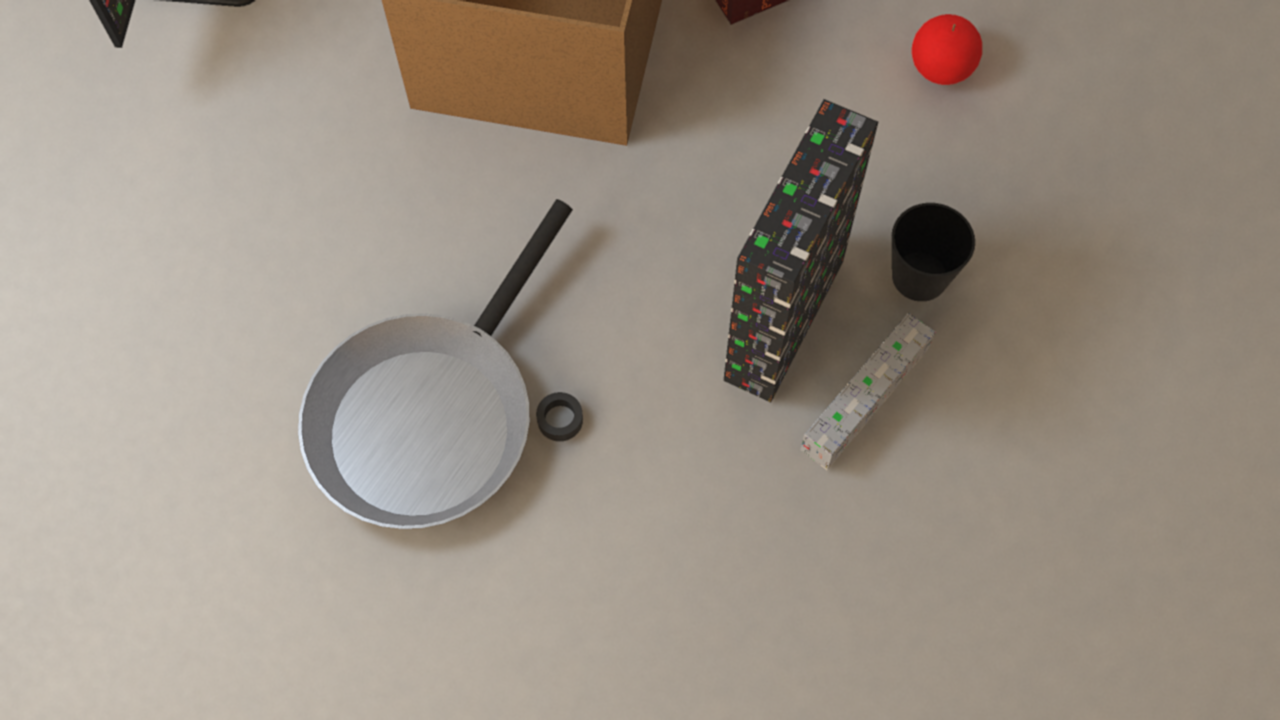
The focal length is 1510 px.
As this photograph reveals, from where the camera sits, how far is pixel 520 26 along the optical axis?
1.576 meters

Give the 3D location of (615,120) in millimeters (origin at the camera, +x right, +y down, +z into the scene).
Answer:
(-28, -270, 1705)

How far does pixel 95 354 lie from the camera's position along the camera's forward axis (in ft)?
5.411

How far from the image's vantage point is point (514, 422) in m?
1.592

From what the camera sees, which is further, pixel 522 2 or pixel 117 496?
pixel 522 2

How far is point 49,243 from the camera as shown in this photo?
1705mm

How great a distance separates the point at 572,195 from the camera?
1.725 m

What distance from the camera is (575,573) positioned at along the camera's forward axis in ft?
5.075

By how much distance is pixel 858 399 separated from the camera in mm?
1571

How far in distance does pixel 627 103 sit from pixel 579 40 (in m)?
0.126

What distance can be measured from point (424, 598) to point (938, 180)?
2.438ft

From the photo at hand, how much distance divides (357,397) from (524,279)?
220 millimetres

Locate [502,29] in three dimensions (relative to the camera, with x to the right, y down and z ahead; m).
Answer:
(-0.145, -0.347, 1.588)

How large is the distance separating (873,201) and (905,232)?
0.088 m

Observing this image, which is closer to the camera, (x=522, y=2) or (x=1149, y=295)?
(x=1149, y=295)

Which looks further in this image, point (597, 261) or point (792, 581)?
point (597, 261)

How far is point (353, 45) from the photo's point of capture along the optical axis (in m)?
1.809
